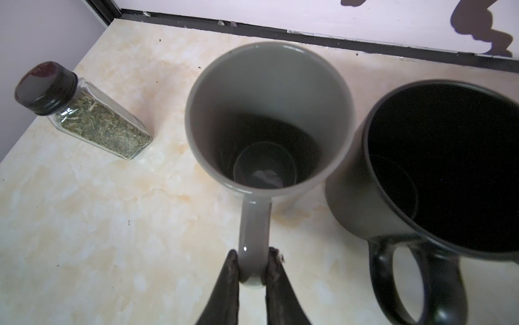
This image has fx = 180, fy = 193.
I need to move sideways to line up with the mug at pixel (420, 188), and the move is 14.9 cm to the right.
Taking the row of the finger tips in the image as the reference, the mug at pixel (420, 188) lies above it.
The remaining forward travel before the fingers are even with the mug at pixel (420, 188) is 6.6 cm.
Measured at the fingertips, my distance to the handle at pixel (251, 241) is 2.0 cm.
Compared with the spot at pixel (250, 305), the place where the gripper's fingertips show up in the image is higher.
